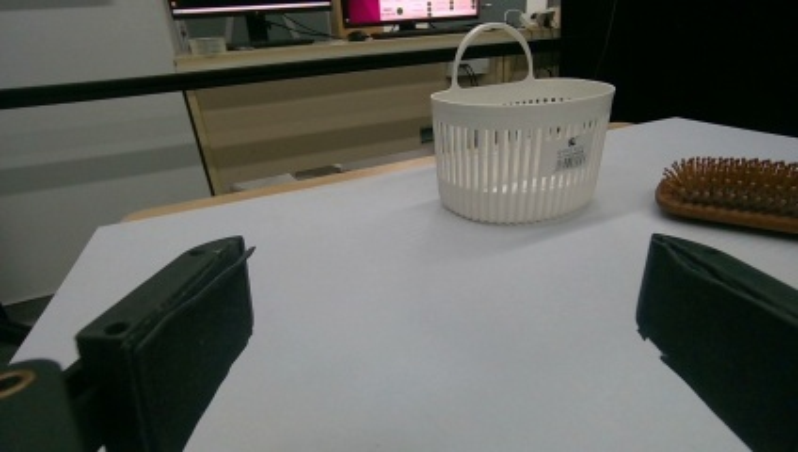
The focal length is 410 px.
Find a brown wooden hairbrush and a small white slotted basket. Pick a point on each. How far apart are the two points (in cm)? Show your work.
Brown wooden hairbrush: at (738, 193), depth ≈ 32.2 cm
Small white slotted basket: at (520, 129), depth ≈ 30.4 cm
Difference across the image ≈ 18.5 cm
Depth difference = 32.2 − 30.4 = 1.8 cm
Total distance = √(difference across the image² + depth difference²) = √(18.5² + 1.8²) = 18.6 cm
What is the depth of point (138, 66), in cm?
118.3
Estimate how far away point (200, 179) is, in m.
1.368
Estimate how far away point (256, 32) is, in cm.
171.4
